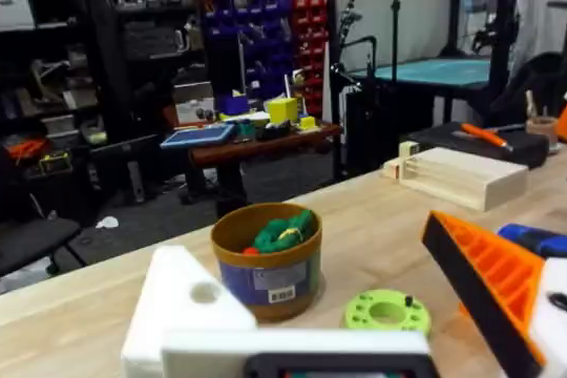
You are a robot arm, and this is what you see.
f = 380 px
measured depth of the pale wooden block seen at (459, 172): 68 centimetres
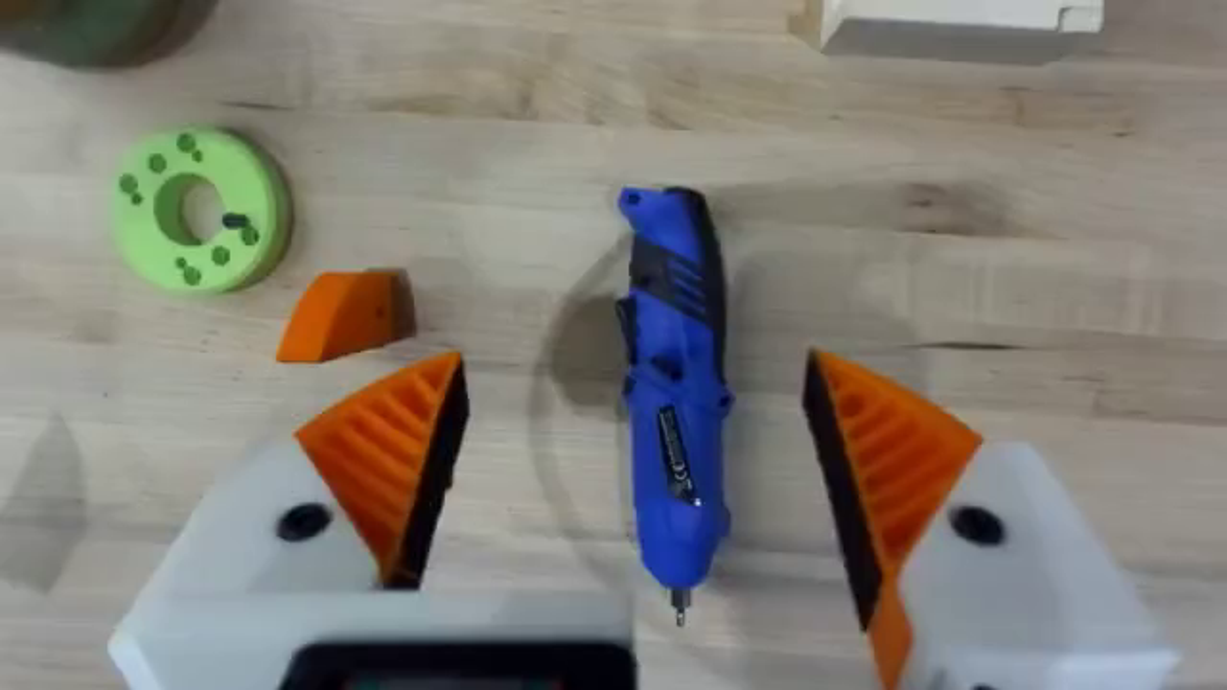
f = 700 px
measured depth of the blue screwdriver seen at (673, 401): 34 centimetres
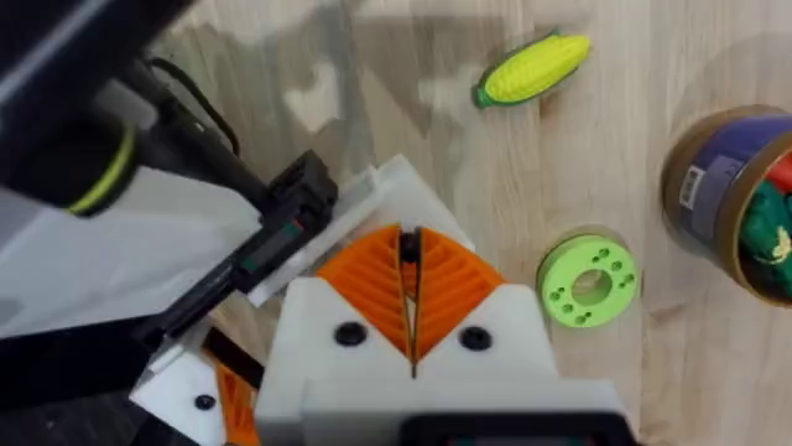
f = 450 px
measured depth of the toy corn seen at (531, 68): 33 centimetres
